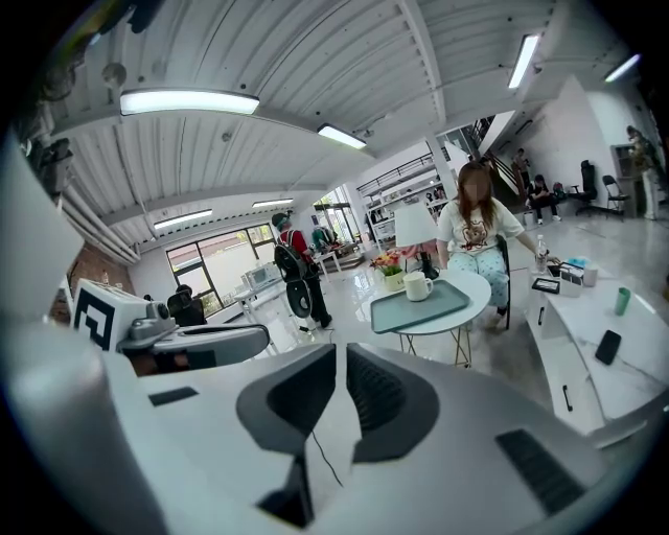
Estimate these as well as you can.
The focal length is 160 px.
range to the spot at pixel x=379, y=152 = 3.53m
the spot at pixel x=338, y=199 range from camera = 5.08m
the spot at pixel x=308, y=282 distance to camera = 1.83m
the spot at pixel x=430, y=135 observed depth = 2.68m
the spot at pixel x=379, y=152 ↔ the spot at pixel x=290, y=190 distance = 2.58m
farther from viewpoint the spot at pixel x=290, y=190 vs the spot at pixel x=255, y=221 = the spot at pixel x=255, y=221
measured distance the spot at pixel x=227, y=304 to the spot at pixel x=308, y=282 = 3.81m
